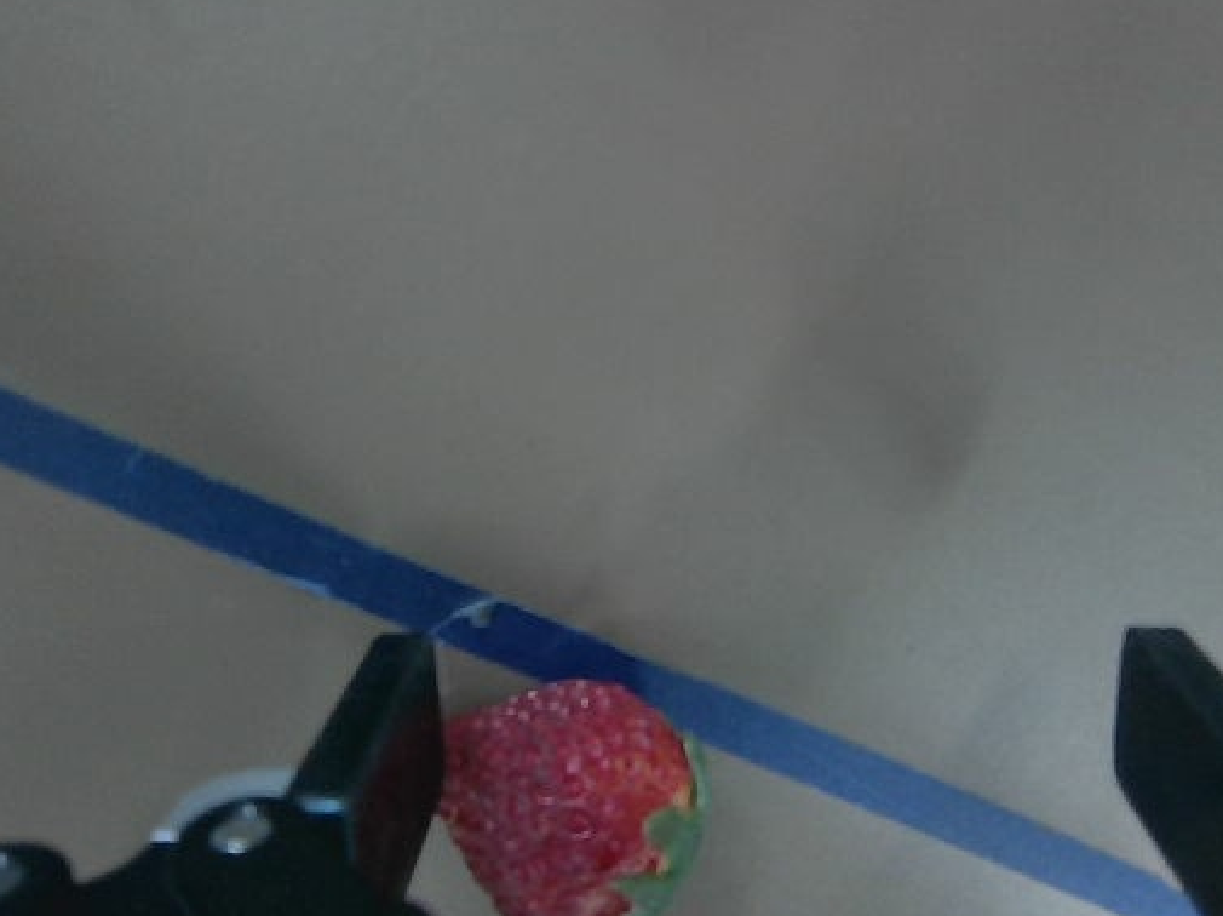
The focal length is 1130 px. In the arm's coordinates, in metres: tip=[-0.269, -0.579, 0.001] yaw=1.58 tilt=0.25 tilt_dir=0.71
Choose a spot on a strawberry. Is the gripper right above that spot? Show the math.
Strawberry: pixel (572, 793)
Going straight down, the gripper lands at: (771, 660)
Gap right in the picture ≈ -0.029 m
Gap up in the picture ≈ 0.000 m
Picture right, in the arm's axes = (cos(yaw), sin(yaw)) = (cos(1.58), sin(1.58)) = (-0.009, 1.000)
Picture up, in the arm's axes = (-sin(yaw), cos(yaw)) = (-1.000, -0.009)
Move = gap right × picture right + gap up × picture up = -0.029 × (-0.009, 1.000) + 0.000 × (-1.000, -0.009) = (0.000, -0.029) m
Target = tip + move = (-0.269, -0.579) + (0.000, -0.029) = (-0.269, -0.608) m
Distance to move = √(0.000² + (-0.029)²) = 0.029 m
Lined up (within 0.02 m)? 0.029 ≥ 0.02, so no
